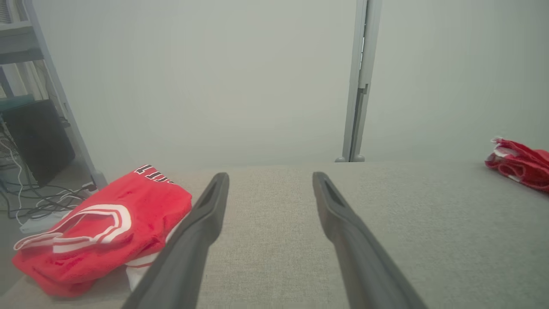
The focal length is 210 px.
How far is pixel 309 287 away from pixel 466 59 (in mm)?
872

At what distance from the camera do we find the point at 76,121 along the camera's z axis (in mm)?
711

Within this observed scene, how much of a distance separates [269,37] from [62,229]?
0.639 m

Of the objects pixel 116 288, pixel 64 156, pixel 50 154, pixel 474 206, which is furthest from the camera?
pixel 64 156

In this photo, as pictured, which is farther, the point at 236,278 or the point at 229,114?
the point at 229,114

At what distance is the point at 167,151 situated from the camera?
2.561 feet

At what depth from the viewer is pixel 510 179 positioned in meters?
0.374

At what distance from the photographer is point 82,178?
4.248 ft

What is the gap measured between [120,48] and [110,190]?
545 mm

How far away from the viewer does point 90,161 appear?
784 mm

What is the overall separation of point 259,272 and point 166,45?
0.682 metres

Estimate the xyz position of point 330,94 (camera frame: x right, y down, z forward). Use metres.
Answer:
(0.189, -0.190, 0.714)

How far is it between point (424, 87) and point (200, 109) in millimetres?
764

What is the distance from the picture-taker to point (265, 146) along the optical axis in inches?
30.87

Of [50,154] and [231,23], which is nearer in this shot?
[231,23]

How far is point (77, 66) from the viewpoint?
636 millimetres

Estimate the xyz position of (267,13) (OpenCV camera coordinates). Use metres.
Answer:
(-0.022, -0.402, 0.614)

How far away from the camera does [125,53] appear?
63.3cm

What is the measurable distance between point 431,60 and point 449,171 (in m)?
0.457

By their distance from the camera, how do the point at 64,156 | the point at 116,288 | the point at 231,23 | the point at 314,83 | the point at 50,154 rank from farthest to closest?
the point at 64,156 → the point at 50,154 → the point at 314,83 → the point at 231,23 → the point at 116,288

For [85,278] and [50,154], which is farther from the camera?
[50,154]

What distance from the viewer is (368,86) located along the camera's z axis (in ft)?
2.333

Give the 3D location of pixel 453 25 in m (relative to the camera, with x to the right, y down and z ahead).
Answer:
(0.554, -0.390, 0.631)
